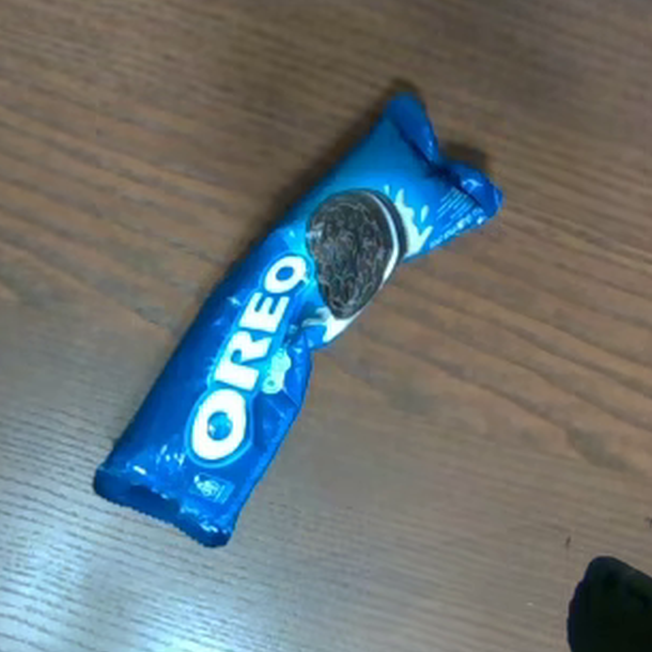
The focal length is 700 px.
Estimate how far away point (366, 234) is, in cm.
26.1
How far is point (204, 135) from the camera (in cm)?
28.9
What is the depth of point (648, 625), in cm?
7.9
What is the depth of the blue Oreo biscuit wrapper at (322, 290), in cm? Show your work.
Physical size ≈ 18.6 cm
Endpoints: (143, 510), (439, 147)
Size in the image = sqrt((439 - 143)^2 + (510 - 147)^2) = 468 px
Depth = focal length * physical size / size in the image = 700 * 18.6 / 468 = 27.8 cm
